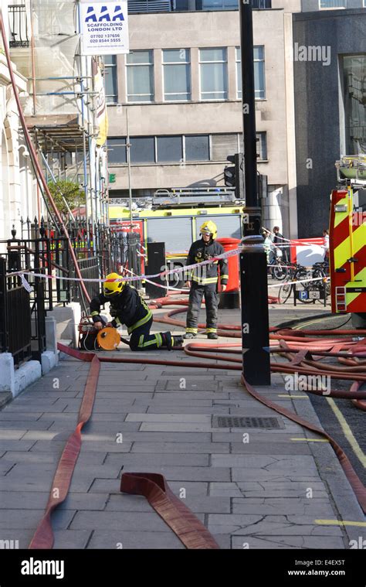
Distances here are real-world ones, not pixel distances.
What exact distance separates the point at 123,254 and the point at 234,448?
18.2 m

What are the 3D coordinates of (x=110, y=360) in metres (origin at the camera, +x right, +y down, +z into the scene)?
(-0.90, 0.83, 11.12)

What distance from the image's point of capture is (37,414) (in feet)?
26.0

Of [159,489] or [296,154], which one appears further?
[296,154]

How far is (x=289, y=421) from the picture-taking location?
7.75m

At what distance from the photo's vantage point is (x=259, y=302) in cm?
934

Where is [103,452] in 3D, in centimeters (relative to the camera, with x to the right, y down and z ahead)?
(-58, 116, 661)

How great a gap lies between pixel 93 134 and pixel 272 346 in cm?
1252

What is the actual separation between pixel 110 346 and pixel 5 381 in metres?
4.00

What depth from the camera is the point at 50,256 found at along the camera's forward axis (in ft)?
40.4

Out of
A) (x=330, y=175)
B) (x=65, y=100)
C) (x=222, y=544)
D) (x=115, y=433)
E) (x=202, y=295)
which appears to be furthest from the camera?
(x=330, y=175)

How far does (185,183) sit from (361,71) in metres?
10.8

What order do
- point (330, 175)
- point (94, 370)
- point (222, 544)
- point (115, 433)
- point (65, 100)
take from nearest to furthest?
point (222, 544)
point (115, 433)
point (94, 370)
point (65, 100)
point (330, 175)

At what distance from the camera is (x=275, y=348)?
38.2 feet

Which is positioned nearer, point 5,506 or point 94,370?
point 5,506

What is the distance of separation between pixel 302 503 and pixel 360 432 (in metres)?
2.48

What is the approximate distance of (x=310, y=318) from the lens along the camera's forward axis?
52.4 feet

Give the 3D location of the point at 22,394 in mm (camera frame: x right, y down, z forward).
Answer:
(-1577, 995, 8891)

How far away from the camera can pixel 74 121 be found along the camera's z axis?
20938mm

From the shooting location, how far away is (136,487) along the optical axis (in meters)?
5.56

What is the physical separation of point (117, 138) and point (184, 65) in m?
5.01

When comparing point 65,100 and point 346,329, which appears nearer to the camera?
point 346,329

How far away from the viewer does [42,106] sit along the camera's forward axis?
21.5 metres
